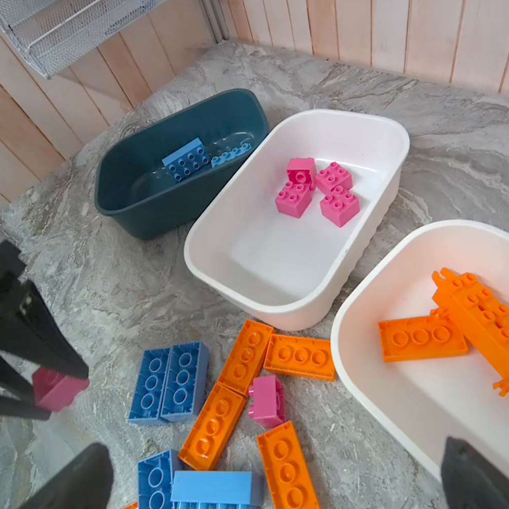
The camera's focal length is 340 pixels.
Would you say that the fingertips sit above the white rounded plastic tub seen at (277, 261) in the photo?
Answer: No
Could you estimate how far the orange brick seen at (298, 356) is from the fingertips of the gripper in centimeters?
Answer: Roughly 21.8 centimeters
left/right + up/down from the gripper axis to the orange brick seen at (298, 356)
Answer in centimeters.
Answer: Right by 2.5 centimeters and down by 12.0 centimeters
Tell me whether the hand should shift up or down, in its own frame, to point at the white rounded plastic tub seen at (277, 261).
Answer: Down
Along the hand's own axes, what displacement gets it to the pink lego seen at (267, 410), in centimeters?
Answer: Left by 0.2 centimeters, down by 12.9 centimeters and forward by 13.0 centimeters
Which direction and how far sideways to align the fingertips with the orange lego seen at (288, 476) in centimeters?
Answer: Right by 1.4 centimeters
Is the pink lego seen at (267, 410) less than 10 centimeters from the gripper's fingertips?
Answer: No
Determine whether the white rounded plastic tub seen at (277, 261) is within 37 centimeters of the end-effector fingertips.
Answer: Yes
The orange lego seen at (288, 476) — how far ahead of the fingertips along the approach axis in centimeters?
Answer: Roughly 10.3 centimeters
